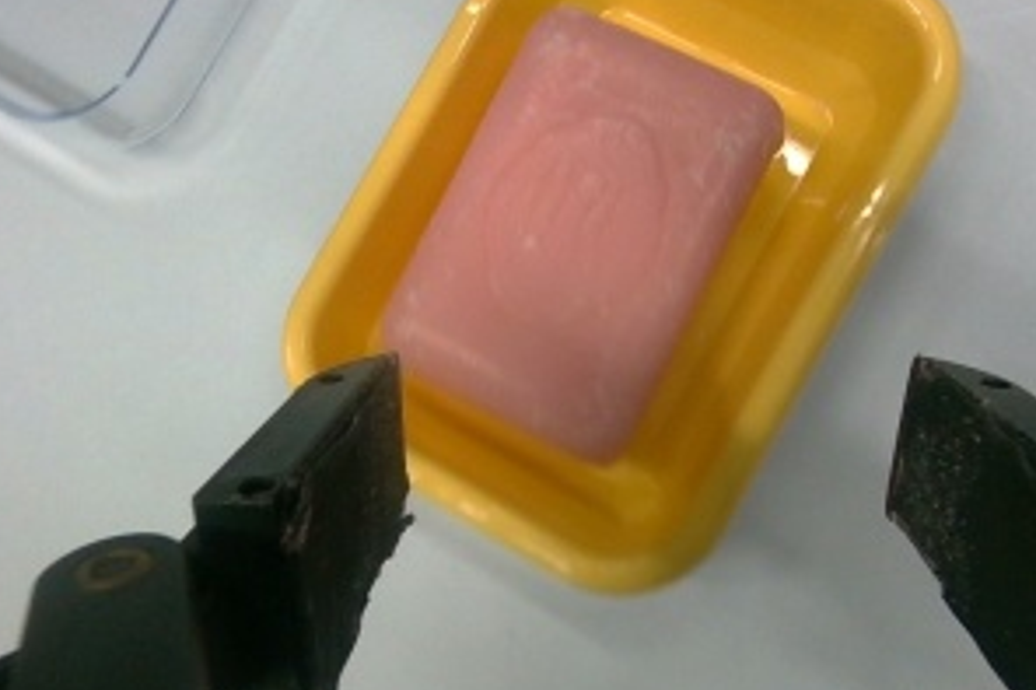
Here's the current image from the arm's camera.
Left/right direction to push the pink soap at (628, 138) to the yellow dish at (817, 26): right.
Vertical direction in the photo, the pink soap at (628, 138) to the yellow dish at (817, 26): up.
